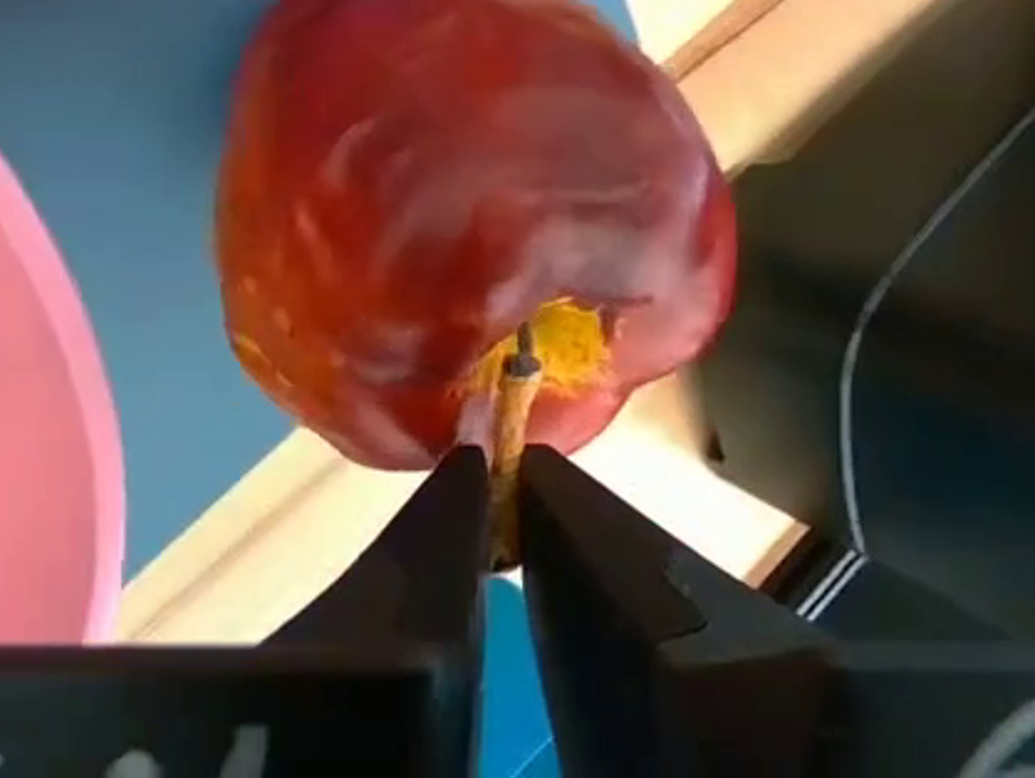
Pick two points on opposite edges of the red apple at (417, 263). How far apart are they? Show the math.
Real size: about 6.9 cm
Opposite edges: (294, 414), (609, 28)
Size in the image = sqrt((609 - 294)^2 + (414 - 28)^2) = 498 px
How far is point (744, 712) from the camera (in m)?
0.047
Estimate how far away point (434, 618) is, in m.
0.061
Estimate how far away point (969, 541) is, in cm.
22.0
